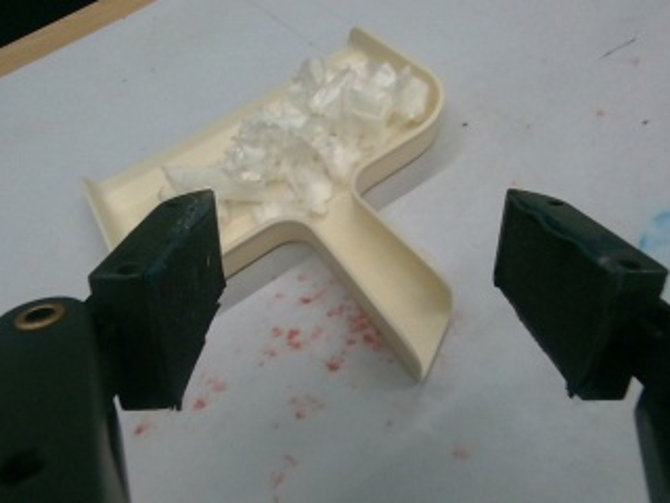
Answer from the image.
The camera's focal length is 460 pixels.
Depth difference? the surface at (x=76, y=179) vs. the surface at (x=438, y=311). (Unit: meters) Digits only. 0.080
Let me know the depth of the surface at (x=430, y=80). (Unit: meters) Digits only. 0.224
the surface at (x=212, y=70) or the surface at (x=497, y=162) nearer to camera surface at (x=497, y=162)
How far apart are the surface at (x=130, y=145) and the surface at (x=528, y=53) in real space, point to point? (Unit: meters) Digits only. 0.232
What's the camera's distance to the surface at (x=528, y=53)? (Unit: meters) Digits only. 0.250
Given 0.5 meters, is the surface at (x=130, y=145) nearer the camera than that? Yep.
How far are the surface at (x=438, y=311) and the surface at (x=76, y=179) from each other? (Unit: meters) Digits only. 0.212
